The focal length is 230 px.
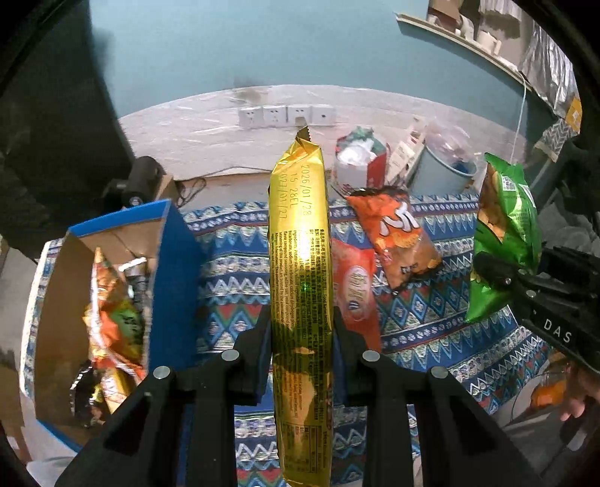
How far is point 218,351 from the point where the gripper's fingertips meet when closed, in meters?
0.16

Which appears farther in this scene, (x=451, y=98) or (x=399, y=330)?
(x=451, y=98)

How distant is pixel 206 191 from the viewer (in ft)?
3.00

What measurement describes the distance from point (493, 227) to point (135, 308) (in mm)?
376

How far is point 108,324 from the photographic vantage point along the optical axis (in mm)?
153

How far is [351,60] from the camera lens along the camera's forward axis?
534mm

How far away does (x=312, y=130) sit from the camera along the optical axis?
0.77m

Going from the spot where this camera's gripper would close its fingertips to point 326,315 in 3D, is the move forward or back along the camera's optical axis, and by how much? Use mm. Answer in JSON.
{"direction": "back", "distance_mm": 30}

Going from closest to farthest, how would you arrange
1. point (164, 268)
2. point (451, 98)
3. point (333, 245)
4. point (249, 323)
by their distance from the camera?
1. point (164, 268)
2. point (249, 323)
3. point (333, 245)
4. point (451, 98)

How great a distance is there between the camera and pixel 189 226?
0.34 m

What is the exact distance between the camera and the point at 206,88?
0.58m

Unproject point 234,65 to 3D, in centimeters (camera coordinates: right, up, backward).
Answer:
(-20.2, 59.5, -53.2)

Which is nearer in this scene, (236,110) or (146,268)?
(146,268)

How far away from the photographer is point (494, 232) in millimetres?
143

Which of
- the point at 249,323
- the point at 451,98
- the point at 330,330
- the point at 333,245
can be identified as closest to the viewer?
the point at 330,330

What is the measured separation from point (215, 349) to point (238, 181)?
0.84 meters

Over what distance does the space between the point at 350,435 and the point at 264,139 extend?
892mm

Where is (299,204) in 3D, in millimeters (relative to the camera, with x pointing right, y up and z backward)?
(0, 23, -107)

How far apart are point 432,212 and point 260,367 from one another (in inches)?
15.93

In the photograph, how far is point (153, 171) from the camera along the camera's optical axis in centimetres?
76.4

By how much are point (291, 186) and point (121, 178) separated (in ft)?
3.11

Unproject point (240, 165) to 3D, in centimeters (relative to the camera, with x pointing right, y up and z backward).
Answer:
(-23.9, 36.2, -88.5)

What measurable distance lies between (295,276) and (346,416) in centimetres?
21.8

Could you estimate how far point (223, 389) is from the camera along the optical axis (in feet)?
0.19

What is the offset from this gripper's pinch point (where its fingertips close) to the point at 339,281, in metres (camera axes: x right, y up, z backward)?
(0.050, 0.000, -0.148)

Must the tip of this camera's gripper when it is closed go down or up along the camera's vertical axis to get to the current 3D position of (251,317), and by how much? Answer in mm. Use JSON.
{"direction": "down", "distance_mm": 44}
